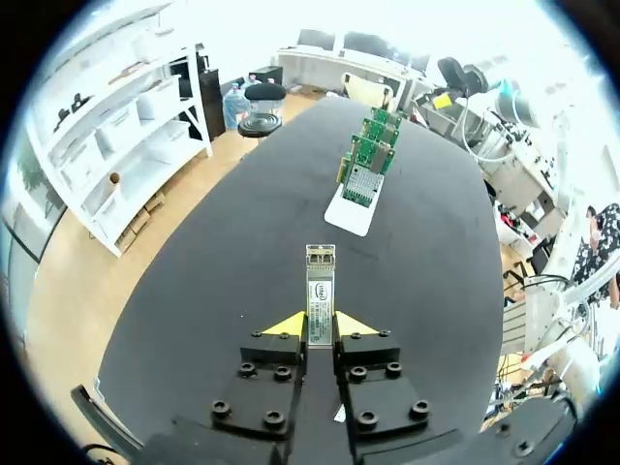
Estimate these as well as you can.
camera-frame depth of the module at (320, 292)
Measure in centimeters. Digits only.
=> 10.6
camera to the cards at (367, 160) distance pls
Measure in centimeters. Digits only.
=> 27.1
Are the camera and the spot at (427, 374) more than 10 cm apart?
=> Yes.
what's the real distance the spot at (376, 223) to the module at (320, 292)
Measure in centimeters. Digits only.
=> 29.0
